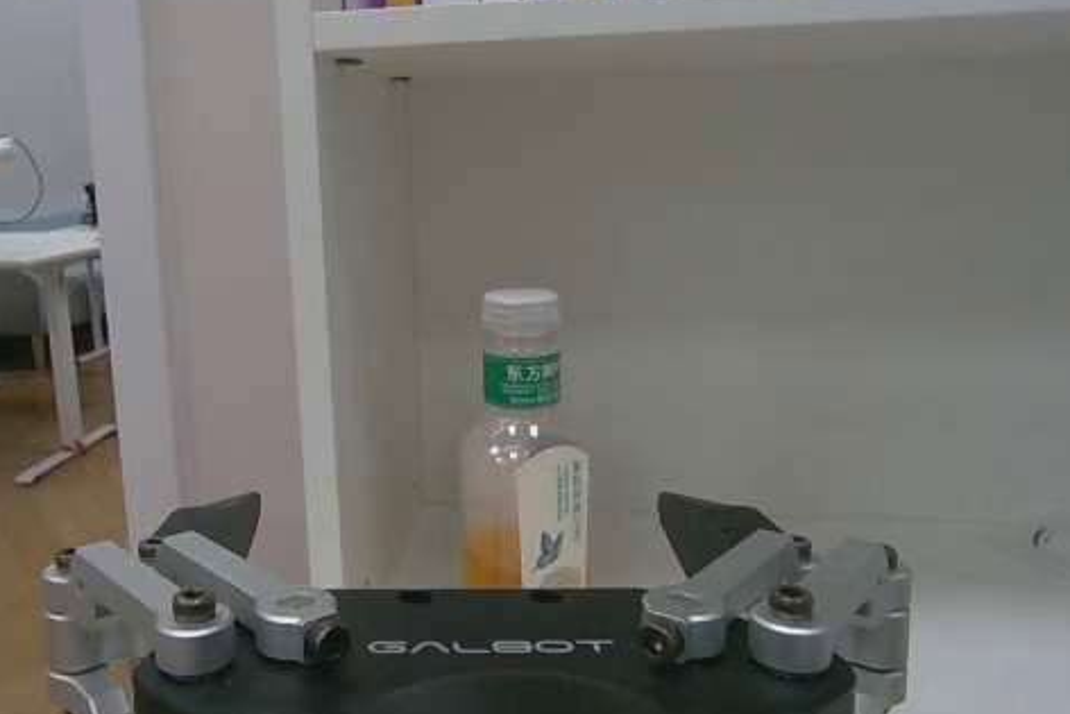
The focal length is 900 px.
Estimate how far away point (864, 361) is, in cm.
63.1
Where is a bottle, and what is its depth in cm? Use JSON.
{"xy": [527, 477], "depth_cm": 44.7}
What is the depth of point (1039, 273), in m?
0.600
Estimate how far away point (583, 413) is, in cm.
67.5
